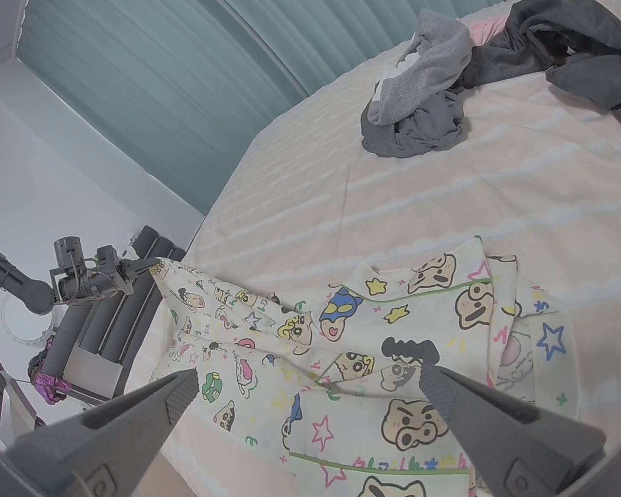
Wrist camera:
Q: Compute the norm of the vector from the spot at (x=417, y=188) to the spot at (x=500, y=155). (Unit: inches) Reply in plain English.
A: The segment joining the spot at (x=417, y=188) and the spot at (x=500, y=155) has a length of 4.5 in.
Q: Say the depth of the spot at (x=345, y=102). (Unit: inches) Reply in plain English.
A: The depth of the spot at (x=345, y=102) is 27.5 in.
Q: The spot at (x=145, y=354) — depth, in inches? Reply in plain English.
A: The distance from the camera to the spot at (x=145, y=354) is 21.9 in.
